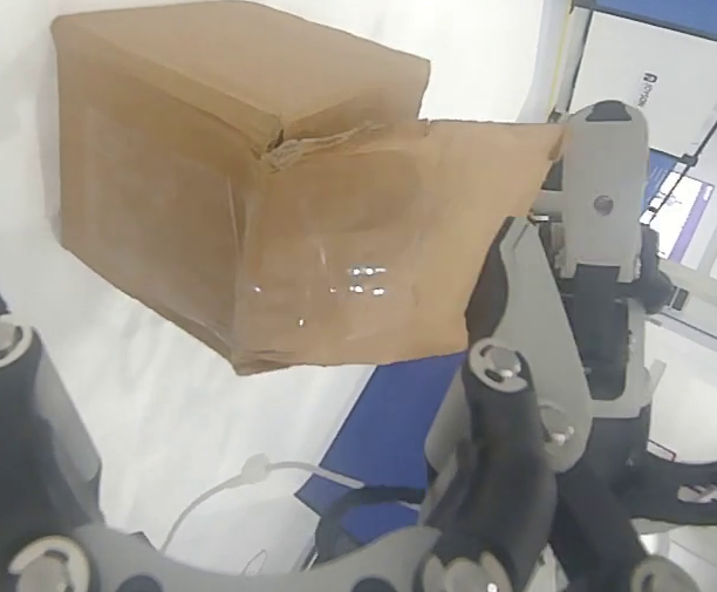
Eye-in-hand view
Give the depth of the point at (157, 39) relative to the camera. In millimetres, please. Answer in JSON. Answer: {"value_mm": 132}
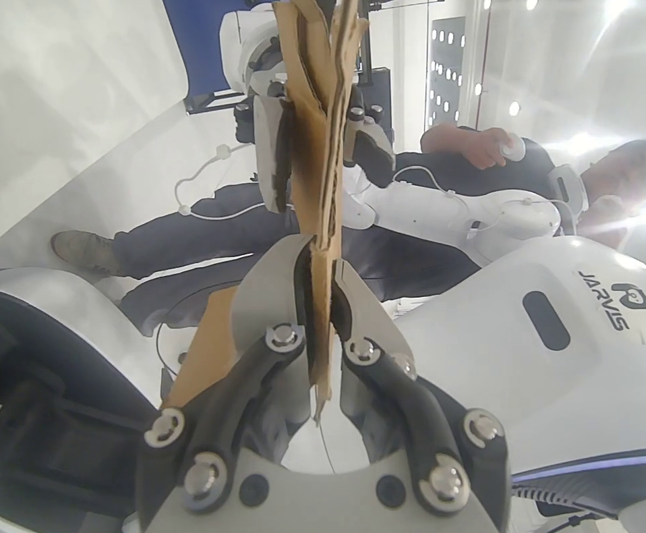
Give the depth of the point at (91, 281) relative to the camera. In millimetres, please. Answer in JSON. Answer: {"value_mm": 1100}
